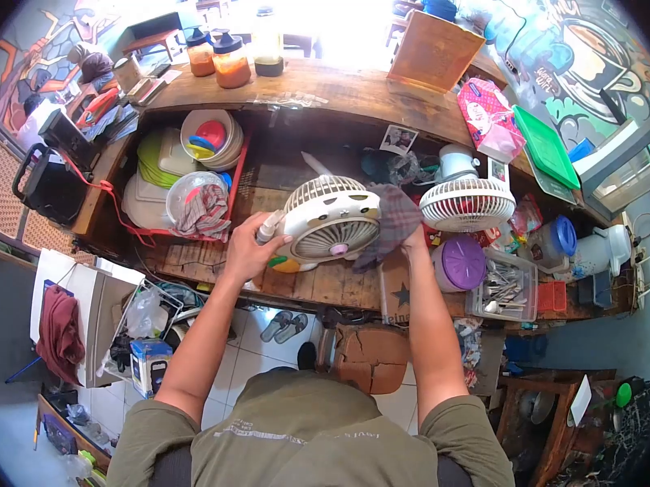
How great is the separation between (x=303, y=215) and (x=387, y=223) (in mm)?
152

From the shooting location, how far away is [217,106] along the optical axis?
1.430ft

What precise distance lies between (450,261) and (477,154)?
0.873ft

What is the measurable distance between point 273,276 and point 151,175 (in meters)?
0.428

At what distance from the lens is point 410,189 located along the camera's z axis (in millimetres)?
631

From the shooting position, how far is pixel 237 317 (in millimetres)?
1473

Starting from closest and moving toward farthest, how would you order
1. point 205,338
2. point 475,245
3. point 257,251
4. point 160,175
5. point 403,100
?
point 205,338 → point 257,251 → point 403,100 → point 160,175 → point 475,245

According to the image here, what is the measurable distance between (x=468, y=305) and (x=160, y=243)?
91.8 cm

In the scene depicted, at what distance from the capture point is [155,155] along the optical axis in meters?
0.520

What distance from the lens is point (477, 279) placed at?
0.563m

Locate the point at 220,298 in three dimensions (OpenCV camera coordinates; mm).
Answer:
(-171, 90, 375)

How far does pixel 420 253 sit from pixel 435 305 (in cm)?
10.2

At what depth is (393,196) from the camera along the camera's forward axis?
43.9 cm

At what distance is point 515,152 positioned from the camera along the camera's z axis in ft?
1.297

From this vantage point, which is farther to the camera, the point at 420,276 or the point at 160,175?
the point at 160,175

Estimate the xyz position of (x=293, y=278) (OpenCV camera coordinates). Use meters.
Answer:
(-0.080, 0.091, 0.633)

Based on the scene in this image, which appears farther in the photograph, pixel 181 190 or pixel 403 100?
pixel 181 190

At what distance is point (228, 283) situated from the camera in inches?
15.30

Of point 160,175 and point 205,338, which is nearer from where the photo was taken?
point 205,338

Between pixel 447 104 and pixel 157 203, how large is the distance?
75.0 centimetres

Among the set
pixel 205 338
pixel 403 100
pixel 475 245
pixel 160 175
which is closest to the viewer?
pixel 205 338

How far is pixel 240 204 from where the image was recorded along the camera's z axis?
0.684 meters

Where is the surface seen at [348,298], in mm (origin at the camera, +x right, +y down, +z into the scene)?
(62, 141, 631)
